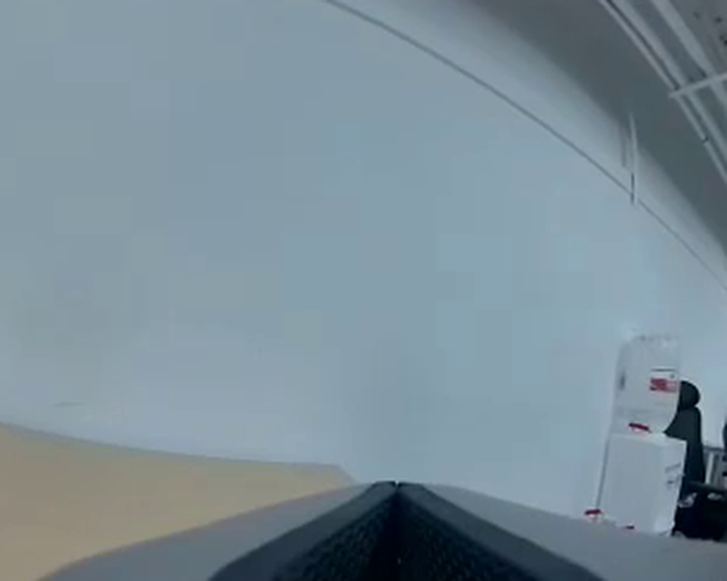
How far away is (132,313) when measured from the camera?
0.726 metres

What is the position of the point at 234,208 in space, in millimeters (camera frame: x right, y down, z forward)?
(-310, -198, 846)

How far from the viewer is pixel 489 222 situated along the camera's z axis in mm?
1180

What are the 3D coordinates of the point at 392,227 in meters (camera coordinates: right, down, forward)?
(0.080, -0.180, 1.017)

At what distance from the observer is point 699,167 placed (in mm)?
2436

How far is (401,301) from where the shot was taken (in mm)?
1002

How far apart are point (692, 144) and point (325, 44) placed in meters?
3.445

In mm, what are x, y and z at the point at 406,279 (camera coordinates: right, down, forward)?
(121, -31, 1016)

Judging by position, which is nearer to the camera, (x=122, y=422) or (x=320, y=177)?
(x=122, y=422)

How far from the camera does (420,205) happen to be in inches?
41.99

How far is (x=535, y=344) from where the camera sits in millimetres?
1212

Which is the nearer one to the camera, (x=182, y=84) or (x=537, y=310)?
(x=182, y=84)

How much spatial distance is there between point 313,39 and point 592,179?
4.509ft

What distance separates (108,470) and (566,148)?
1908 millimetres

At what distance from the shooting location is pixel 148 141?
30.59 inches

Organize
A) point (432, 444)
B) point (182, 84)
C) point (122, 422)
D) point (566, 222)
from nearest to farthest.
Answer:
point (122, 422) → point (182, 84) → point (432, 444) → point (566, 222)

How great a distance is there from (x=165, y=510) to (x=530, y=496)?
1.216 m

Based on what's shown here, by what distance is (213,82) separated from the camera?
852 mm

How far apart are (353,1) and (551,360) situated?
1.478m

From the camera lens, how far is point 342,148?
980 millimetres

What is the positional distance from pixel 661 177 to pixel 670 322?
99.5cm

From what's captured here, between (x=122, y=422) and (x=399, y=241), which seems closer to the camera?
(x=122, y=422)

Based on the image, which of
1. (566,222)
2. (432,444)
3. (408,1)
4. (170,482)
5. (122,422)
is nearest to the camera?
(170,482)
